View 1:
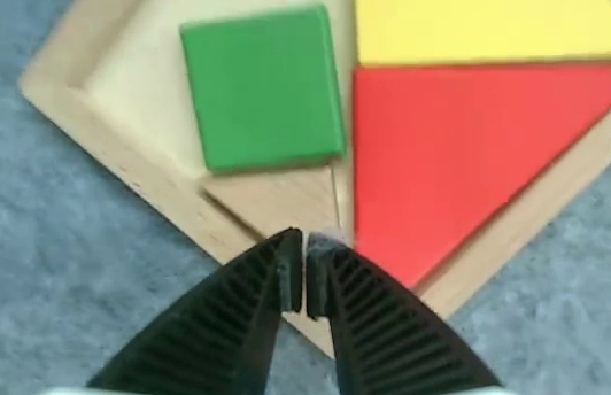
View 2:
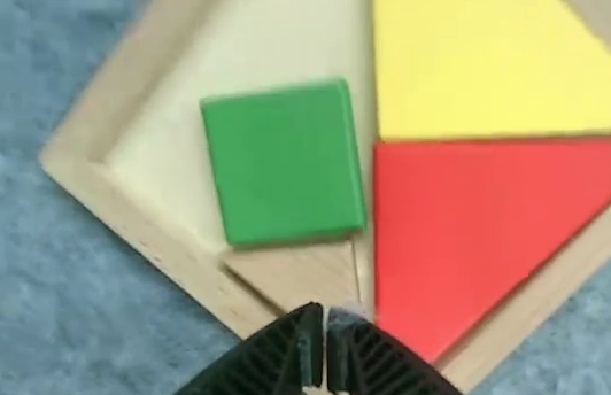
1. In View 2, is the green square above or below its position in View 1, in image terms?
below
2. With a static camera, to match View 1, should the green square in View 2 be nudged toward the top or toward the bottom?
toward the top
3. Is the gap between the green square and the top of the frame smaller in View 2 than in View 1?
no
